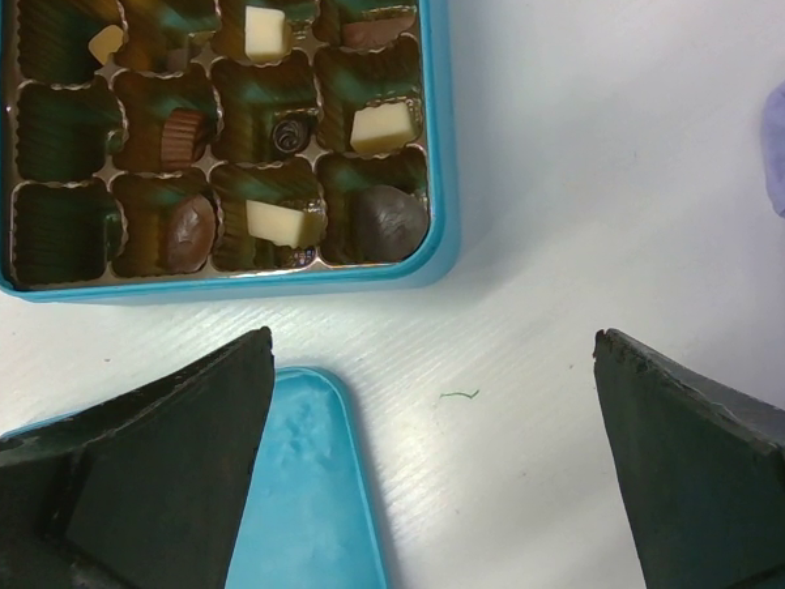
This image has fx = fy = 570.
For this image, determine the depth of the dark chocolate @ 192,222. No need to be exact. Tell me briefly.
I'd say 24 cm.
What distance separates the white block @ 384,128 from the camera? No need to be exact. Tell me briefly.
About 23 cm from the camera.
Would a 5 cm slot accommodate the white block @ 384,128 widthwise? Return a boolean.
True
